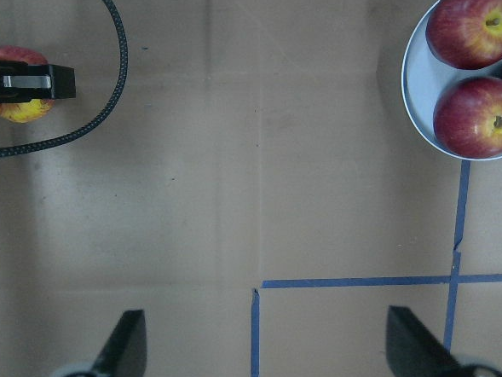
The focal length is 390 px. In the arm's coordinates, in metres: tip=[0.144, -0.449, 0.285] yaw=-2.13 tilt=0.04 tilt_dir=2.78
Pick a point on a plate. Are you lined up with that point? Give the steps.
Plate: pixel (426, 76)
Going straight down, the gripper lands at: (244, 193)
Error right in the image: about 0.194 m
Error up in the image: about 0.125 m
Image right, in the arm's axes = (cos(yaw), sin(yaw)) = (cos(-2.13), sin(-2.13)) = (-0.531, -0.848)
Image up, in the arm's axes = (-sin(yaw), cos(yaw)) = (0.848, -0.531)
Move = error right * image right + error up * image up = 0.194 * (-0.531, -0.848) + 0.125 * (0.848, -0.531) = (0.003, -0.231) m
Goal = tip + move = (0.144, -0.449) + (0.003, -0.231) = (0.147, -0.680) m
Distance to move = sqrt(0.003^2 + (-0.231)^2) = 0.231 m
Lined up (within 0.02 m)? 0.231 >= 0.02, so no
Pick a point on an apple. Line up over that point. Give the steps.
Apple: pixel (466, 23)
Going straight down, the gripper lands at: (244, 193)
Error right in the image: about 0.197 m
Error up in the image: about 0.164 m
Image right, in the arm's axes = (cos(yaw), sin(yaw)) = (cos(-2.13), sin(-2.13)) = (-0.531, -0.848)
Image up, in the arm's axes = (-sin(yaw), cos(yaw)) = (0.848, -0.531)
Move = error right * image right + error up * image up = 0.197 * (-0.531, -0.848) + 0.164 * (0.848, -0.531) = (0.034, -0.254) m
Goal = tip + move = (0.144, -0.449) + (0.034, -0.254) = (0.178, -0.703) m
Distance to move = sqrt(0.034^2 + (-0.254)^2) = 0.256 m
Lined up already (within 0.02 m)? 0.256 >= 0.02, so no
